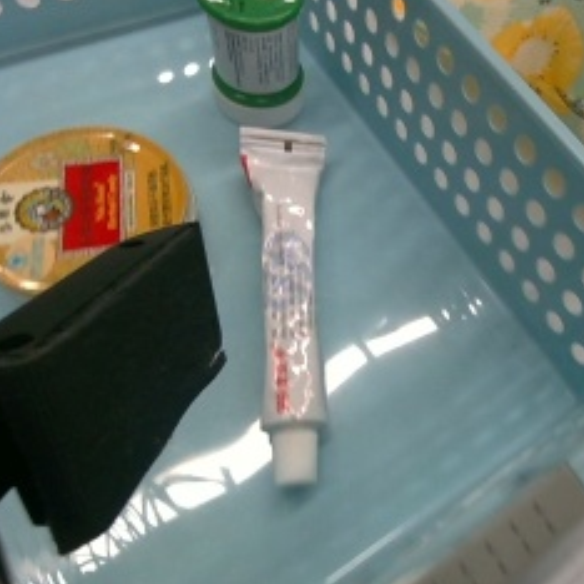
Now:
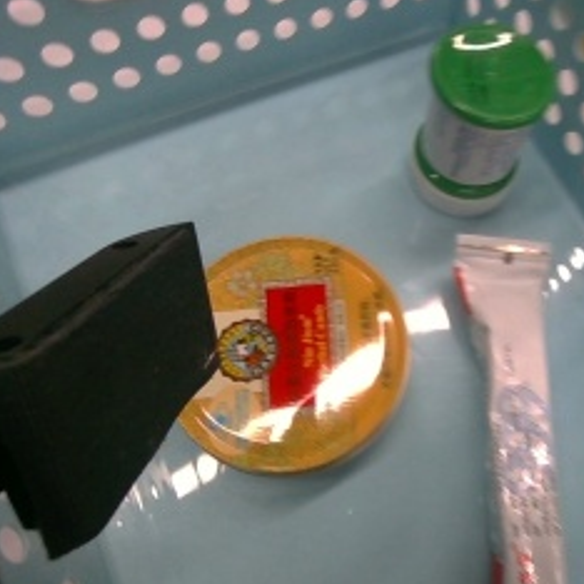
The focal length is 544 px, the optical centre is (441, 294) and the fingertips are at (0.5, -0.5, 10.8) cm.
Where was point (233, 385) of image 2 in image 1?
[30, 235]
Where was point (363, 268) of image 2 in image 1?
[153, 149]
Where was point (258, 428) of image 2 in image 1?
[51, 266]
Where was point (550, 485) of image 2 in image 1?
[306, 301]
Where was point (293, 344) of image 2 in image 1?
[87, 204]
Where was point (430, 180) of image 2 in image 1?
[231, 99]
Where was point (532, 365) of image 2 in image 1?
[302, 221]
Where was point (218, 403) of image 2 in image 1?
[15, 248]
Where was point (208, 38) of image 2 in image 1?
out of view
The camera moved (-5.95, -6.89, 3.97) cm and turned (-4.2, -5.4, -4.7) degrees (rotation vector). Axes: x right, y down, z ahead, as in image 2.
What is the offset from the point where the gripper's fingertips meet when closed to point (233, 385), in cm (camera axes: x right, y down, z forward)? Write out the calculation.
Same point in image 1: (30, 235)
Lens distortion: small
Without the rotation = (30, 235) rotated by (4.2, 5.4, 4.7) degrees = (108, 169)
Parallax in y = 169 - 385 = -216 px
Pixels from centre = 169 - 294 = -125 px
Depth = (focal length × move down - pixels from centre × move ahead) / parallax = (544 × (-6.89) - (-125) × 3.97) / (-216) = (-3748.16 - (-496.25)) / (-216) = -3251.91 / (-216) = 15.1 cm
Right of the camera = (x - centre x) × depth / focal length = (233 - 441) × 15.1 / 544 = -5.8 cm
Down from the camera = (y - centre y) × depth / focal length = (385 - 294) × 15.1 / 544 = 2.5 cm
From the fingertips = (right, down, depth) - fingertips = (-5.8, 2.5, 15.1) - (0.5, -0.5, 10.8) = (-6.3, 3.0, 4.3) cm
Between the fingers? no
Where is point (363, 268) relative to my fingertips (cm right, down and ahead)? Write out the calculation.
Same point in image 1: (153, 149)
Lens distortion: small
Without the rotation = (153, 149) rotated by (4.2, 5.4, 4.7) degrees = (224, 92)
Parallax in y = 92 - 268 = -176 px
Pixels from centre = 92 - 294 = -202 px
Depth = (focal length × move down - pixels from centre × move ahead) / parallax = (544 × (-6.89) - (-202) × 3.97) / (-176) = (-3748.16 - (-801.94)) / (-176) = -2946.22 / (-176) = 16.7 cm
Right of the camera = (x - centre x) × depth / focal length = (363 - 441) × 16.7 / 544 = -2.4 cm
Down from the camera = (y - centre y) × depth / focal length = (268 - 294) × 16.7 / 544 = -0.8 cm
From the fingertips = (right, down, depth) - fingertips = (-2.4, -0.8, 16.7) - (0.5, -0.5, 10.8) = (-2.9, -0.3, 5.9) cm
Between the fingers? no
